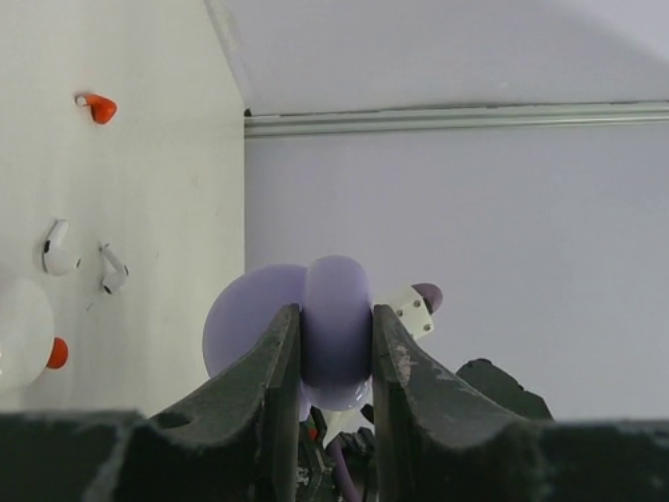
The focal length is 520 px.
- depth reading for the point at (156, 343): 42.4 centimeters
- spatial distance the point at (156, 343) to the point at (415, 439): 38.8 centimeters
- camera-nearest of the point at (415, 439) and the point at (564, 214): the point at (415, 439)
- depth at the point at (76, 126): 30.5 centimeters
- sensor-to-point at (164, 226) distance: 45.6 centimeters
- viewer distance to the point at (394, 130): 93.1 centimeters
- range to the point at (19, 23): 25.2 centimeters
